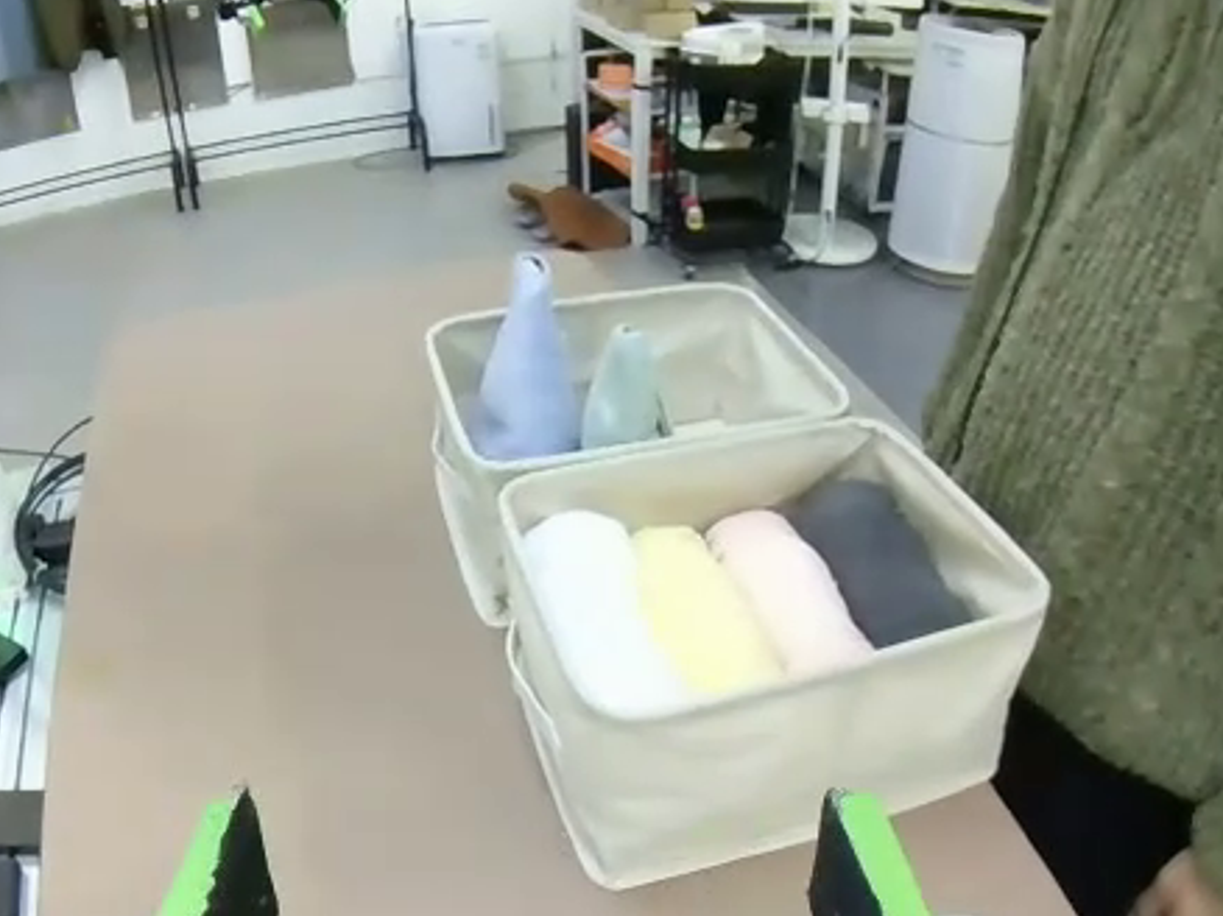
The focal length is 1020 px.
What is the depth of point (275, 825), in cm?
60.0
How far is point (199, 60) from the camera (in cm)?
384.4
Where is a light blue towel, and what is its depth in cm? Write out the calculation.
Location: (621, 414)
Edges: (624, 328), (624, 445)
Size in the image = 445 - 328 = 117 px
Physical size ~ 7.9 cm
Depth = focal length * physical size / size in the image = 1020 * 7.9 / 117 = 68.9 cm
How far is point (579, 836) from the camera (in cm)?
56.9
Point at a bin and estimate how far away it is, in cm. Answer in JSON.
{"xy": [671, 797], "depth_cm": 51.0}
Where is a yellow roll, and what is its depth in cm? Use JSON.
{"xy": [707, 632], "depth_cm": 58.1}
